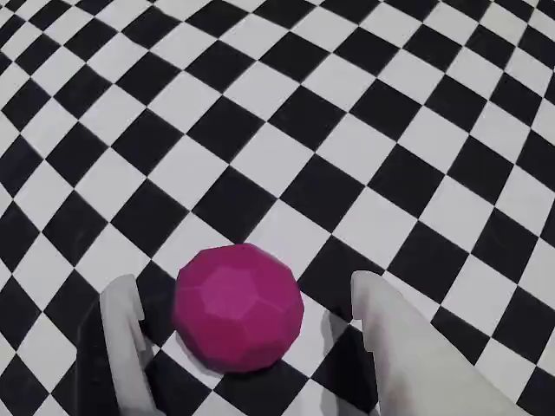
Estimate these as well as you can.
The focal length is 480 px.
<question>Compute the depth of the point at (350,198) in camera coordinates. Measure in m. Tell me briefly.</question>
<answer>The distance from the camera to the point at (350,198) is 0.150 meters.</answer>
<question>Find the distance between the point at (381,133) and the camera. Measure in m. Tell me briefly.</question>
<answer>Relative to the camera, the point at (381,133) sits at a depth of 0.160 meters.</answer>
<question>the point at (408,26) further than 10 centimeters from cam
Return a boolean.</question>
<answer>True</answer>
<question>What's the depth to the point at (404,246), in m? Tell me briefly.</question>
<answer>In this image, the depth of the point at (404,246) is roughly 0.145 meters.</answer>
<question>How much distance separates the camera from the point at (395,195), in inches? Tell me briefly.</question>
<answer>The distance from the camera to the point at (395,195) is 6.0 inches.</answer>
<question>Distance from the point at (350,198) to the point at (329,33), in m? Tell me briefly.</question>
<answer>distance from the point at (329,33) to the point at (350,198) is roughly 0.071 meters</answer>
